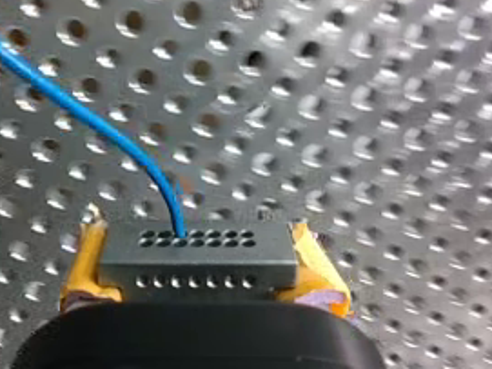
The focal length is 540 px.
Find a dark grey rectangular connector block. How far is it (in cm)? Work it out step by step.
Position in the image: (233, 262)
Edge pixels: (100, 260), (296, 260)
Size in the image = 296 - 100 = 196 px
Physical size ≈ 4.1 cm
Depth = focal length * physical size / size in the image = 540 * 4.1 / 196 = 11.3 cm
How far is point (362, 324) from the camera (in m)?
0.249
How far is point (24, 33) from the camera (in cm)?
18.7
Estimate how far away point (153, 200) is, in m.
0.215
